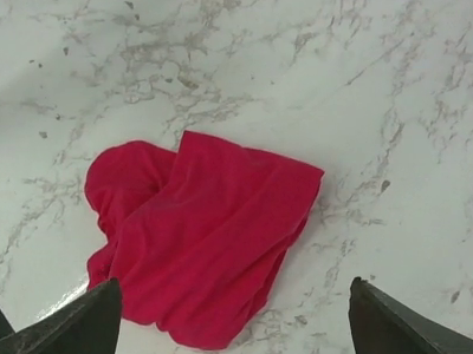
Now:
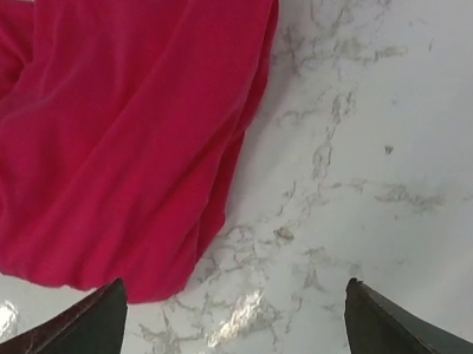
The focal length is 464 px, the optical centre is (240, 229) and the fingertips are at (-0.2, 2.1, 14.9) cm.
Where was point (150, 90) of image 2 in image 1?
[246, 211]
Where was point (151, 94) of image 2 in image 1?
[246, 214]
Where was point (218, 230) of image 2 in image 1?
[259, 309]
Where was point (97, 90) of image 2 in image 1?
[214, 205]
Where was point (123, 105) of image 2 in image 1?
[228, 216]
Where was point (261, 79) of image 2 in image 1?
[305, 221]
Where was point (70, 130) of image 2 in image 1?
[194, 223]
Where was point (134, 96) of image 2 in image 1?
[236, 212]
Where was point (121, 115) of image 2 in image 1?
[227, 221]
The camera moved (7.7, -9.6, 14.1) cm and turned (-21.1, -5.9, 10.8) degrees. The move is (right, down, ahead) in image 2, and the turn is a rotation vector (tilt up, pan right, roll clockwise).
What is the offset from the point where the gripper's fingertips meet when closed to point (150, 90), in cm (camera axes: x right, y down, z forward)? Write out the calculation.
Match in image 1: (246, 211)
Lens distortion: small
Without the rotation = (246, 211) rotated by (21.1, 5.9, -10.8) degrees = (276, 23)
Parallax in x = 276 − 150 = 126 px
Pixels from centre = 276 − 240 = 36 px
Depth = (focal length × move right − pixels from centre × move ahead) / parallax = (464 × 7.7 − 36 × 14.1) / 126 = (3572.8 − 507.6) / 126 = 3065.2 / 126 = 24.3 cm
Right of the camera = (x − centre x) × depth / focal length = (150 − 240) × 24.3 / 464 = -4.7 cm
Down from the camera = (y − centre y) × depth / focal length = (90 − 229) × 24.3 / 464 = -7.3 cm
Offset = (right, down, depth) − fingertips = (-4.7, -7.3, 24.3) − (-0.2, 2.1, 14.9) = (-4.5, -9.4, 9.4) cm
If I closed now, would that point be between the fingertips? no
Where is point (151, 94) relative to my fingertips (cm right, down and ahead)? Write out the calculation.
Match in image 1: (246, 214)
Lens distortion: small
Without the rotation = (246, 214) rotated by (21.1, 5.9, -10.8) degrees = (276, 27)
Parallax in x = 276 − 151 = 125 px
Pixels from centre = 276 − 240 = 36 px
Depth = (focal length × move right − pixels from centre × move ahead) / parallax = (464 × 7.7 − 36 × 14.1) / 125 = (3572.8 − 507.6) / 125 = 3065.2 / 125 = 24.5 cm
Right of the camera = (x − centre x) × depth / focal length = (151 − 240) × 24.5 / 464 = -4.7 cm
Down from the camera = (y − centre y) × depth / focal length = (94 − 229) × 24.5 / 464 = -7.1 cm
Offset = (right, down, depth) − fingertips = (-4.7, -7.1, 24.5) − (-0.2, 2.1, 14.9) = (-4.5, -9.2, 9.6) cm
If I closed now, would that point be between the fingertips? no
